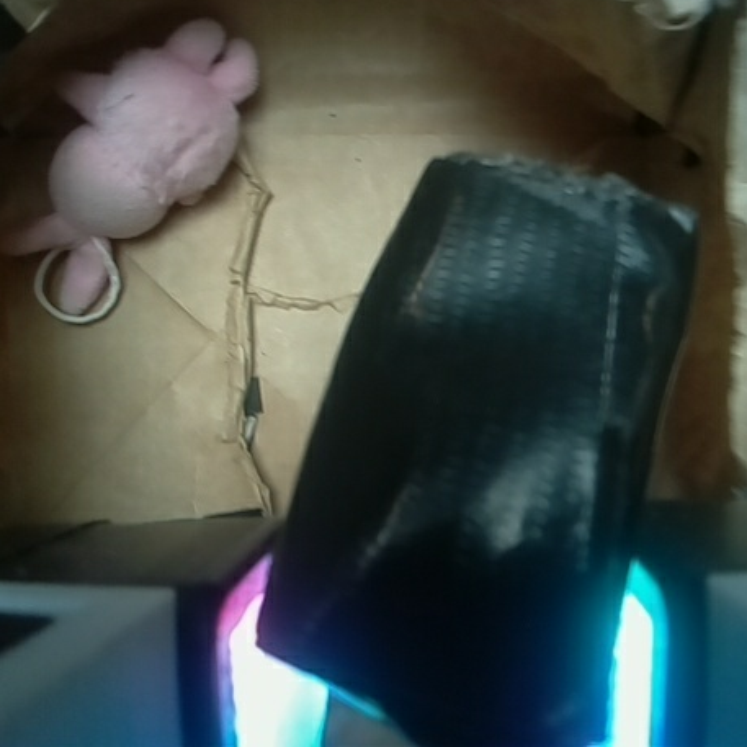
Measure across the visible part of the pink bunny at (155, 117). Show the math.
Real size ≈ 10.5 cm
Opposite edges: (19, 254), (235, 38)
Size in pixels = sqrt((235 - 19)^2 + (254 - 38)^2) = 305 px
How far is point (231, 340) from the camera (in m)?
0.196
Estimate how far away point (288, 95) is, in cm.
19.5
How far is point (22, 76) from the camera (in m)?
0.150
